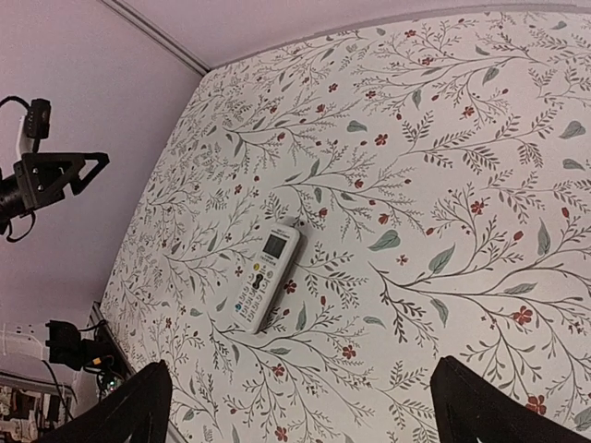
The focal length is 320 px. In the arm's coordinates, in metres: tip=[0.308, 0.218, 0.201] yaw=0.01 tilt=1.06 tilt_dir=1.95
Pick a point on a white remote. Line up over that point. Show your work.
White remote: pixel (271, 262)
Where the gripper would land: (424, 372)
Gap right in the picture: about -0.149 m
Gap up in the picture: about 0.134 m
Picture right, in the arm's axes = (cos(yaw), sin(yaw)) = (cos(0.01), sin(0.01)) = (1.000, 0.010)
Picture up, in the arm's axes = (-sin(yaw), cos(yaw)) = (-0.010, 1.000)
Move = gap right * picture right + gap up * picture up = -0.149 * (1.000, 0.010) + 0.134 * (-0.010, 1.000) = (-0.150, 0.133) m
New position = tip + move = (0.308, 0.218) + (-0.150, 0.133) = (0.158, 0.351) m
Length of the move = sqrt((-0.150)^2 + 0.133^2) = 0.200 m
Already lined up (within 0.02 m)? 0.200 >= 0.02, so no
